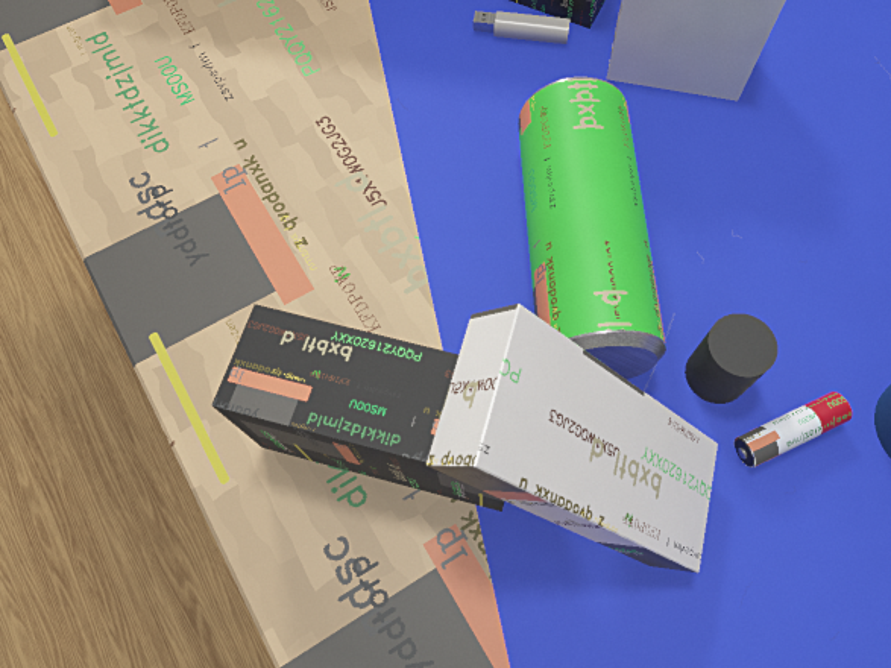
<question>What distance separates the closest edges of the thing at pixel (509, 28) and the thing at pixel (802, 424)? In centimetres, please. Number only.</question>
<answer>23.2</answer>
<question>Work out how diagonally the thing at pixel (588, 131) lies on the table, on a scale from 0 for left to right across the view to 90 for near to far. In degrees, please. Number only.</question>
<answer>88</answer>
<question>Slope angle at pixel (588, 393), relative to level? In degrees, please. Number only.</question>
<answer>44</answer>
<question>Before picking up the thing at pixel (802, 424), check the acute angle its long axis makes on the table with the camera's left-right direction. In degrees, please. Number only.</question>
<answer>24</answer>
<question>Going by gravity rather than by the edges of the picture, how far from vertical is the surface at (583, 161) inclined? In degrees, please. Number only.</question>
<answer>84</answer>
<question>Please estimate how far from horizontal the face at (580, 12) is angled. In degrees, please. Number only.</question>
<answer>90</answer>
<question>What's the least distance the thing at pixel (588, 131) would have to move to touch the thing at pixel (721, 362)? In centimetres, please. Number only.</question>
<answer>1.6</answer>
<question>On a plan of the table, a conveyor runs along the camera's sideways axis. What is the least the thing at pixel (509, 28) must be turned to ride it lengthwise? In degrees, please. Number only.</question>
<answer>9</answer>
